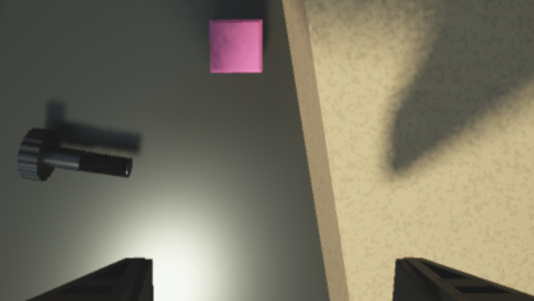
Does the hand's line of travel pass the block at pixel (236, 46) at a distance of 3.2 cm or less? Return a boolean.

false

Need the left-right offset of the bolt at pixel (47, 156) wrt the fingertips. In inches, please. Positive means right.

-2.9

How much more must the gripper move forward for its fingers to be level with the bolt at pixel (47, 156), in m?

0.066

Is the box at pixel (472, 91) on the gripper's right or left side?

right

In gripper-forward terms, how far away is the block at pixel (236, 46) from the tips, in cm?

6.1

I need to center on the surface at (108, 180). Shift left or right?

left

